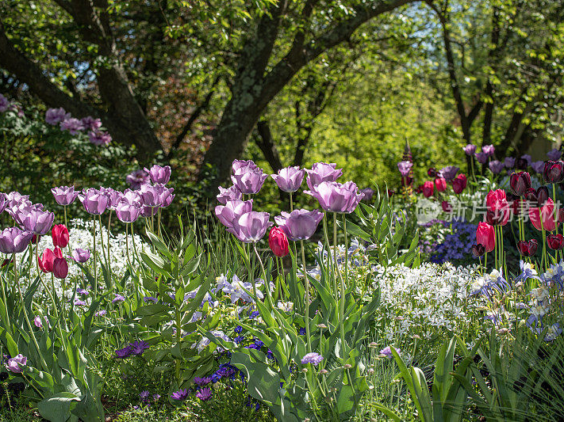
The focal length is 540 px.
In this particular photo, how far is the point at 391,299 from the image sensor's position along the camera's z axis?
2.50 meters

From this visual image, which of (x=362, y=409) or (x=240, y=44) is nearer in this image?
(x=362, y=409)

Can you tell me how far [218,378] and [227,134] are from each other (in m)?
4.91

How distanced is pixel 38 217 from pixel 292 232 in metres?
1.11

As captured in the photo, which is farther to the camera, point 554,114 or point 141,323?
point 554,114

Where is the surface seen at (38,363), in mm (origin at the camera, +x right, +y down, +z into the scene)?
(-1027, 642, 2265)

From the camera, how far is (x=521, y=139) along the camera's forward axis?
1186cm

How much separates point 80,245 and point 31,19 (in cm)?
517

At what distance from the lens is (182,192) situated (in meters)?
6.53

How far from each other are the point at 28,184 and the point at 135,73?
6.78ft

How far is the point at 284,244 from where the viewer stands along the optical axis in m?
2.02

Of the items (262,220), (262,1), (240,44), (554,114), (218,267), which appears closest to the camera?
(262,220)

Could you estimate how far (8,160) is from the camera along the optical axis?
7.10 m

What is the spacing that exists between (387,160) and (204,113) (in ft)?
11.3

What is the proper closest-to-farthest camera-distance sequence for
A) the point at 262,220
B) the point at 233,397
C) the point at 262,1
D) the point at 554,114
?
the point at 262,220 → the point at 233,397 → the point at 262,1 → the point at 554,114

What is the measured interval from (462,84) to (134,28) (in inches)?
213

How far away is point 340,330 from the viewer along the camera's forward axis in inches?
78.6

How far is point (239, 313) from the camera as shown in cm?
261

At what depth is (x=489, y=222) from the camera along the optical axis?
2.69 metres

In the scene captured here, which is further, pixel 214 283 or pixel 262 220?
pixel 214 283

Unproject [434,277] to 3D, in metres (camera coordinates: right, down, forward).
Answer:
(0.75, 0.33, 2.66)

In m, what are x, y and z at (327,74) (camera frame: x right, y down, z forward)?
(0.71, -2.14, 8.50)

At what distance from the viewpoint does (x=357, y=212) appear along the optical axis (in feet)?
10.6
